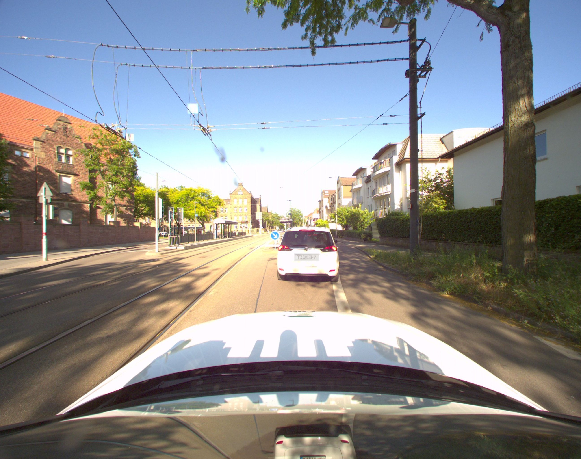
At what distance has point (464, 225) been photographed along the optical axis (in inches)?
388

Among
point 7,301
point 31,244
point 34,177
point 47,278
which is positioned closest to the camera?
point 7,301

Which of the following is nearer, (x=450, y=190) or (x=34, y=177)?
(x=450, y=190)

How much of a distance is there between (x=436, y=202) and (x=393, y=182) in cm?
874

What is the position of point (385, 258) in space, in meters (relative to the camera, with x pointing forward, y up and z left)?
(10.17, -1.38, -4.24)

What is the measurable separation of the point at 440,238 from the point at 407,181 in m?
13.7

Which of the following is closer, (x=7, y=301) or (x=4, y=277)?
(x=7, y=301)

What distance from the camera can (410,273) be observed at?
6946 millimetres

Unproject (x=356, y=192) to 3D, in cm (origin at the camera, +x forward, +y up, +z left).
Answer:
(3866, 620, -1093)

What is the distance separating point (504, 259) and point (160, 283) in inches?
347

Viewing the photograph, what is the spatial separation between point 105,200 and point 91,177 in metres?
4.07

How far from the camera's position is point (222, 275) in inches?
299

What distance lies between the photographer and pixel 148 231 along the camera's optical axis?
32213 mm

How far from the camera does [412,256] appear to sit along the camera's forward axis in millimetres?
7746

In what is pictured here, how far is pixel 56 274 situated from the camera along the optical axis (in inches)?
325

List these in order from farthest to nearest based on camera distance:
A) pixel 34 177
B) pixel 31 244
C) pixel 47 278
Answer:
pixel 34 177 > pixel 31 244 > pixel 47 278

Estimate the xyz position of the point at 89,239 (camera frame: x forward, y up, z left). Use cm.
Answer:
(2116, -108, 1994)

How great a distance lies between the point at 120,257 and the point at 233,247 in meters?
8.01

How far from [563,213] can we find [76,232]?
30.6 metres

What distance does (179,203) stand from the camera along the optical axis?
5304cm

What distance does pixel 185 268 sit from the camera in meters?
8.94

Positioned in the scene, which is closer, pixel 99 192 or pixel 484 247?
pixel 484 247

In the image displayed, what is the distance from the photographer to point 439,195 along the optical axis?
58.7ft
